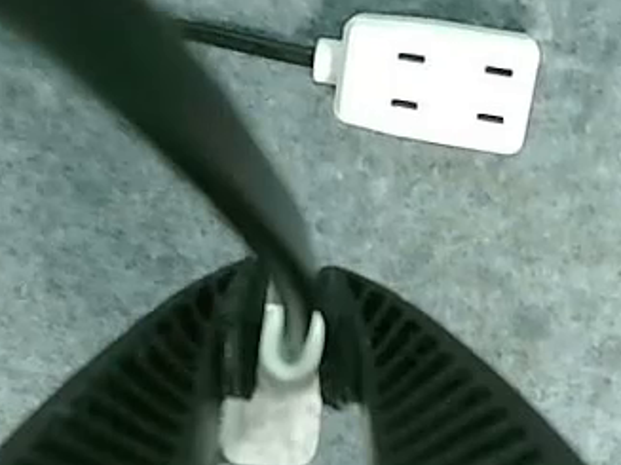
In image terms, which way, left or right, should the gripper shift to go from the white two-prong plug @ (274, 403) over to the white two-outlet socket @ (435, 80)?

Right.

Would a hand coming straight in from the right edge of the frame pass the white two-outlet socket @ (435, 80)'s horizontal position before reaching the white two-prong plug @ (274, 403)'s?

Yes.

